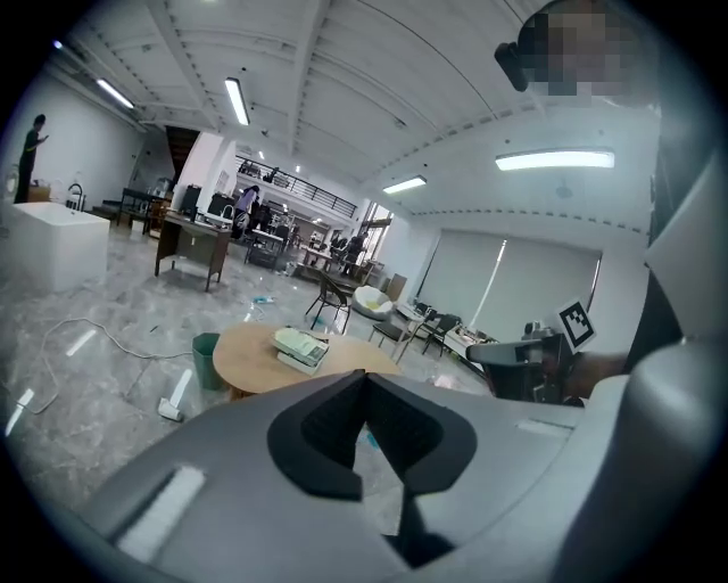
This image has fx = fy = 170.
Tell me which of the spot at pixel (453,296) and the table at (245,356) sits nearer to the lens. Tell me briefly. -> The table at (245,356).
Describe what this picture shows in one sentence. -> A wide-angle view from a gripper shows a large room with a shiny grey floor, a rounded light wooden table, a white bathtub, chairs, desks and a few people in the background.
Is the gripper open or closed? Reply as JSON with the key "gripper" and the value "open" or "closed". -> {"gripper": "closed"}
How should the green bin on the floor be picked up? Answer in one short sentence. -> Grip it by the rim and lift it straight up so it doesn't tip over.
